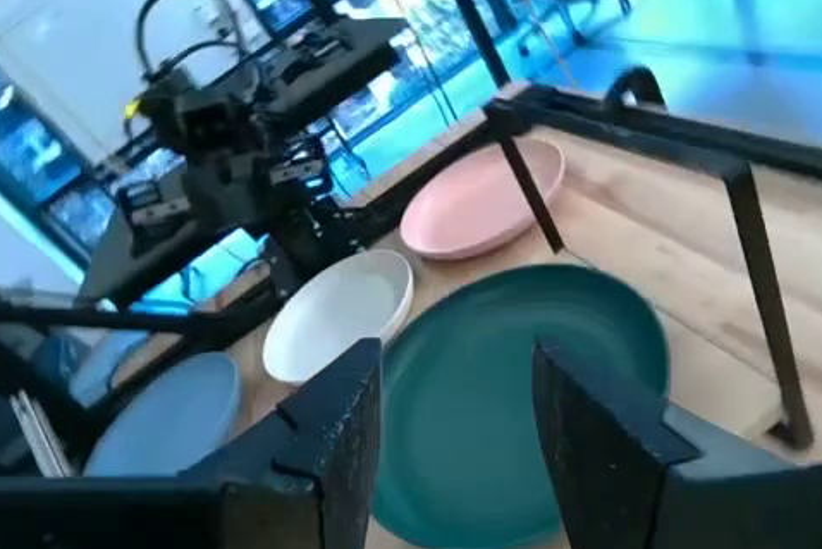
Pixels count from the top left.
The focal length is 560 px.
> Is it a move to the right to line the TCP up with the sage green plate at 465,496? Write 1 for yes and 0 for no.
1
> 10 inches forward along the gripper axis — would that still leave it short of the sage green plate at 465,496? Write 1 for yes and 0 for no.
0
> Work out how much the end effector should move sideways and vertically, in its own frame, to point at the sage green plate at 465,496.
0.9 inches right, 6.8 inches down
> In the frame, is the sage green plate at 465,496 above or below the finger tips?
below
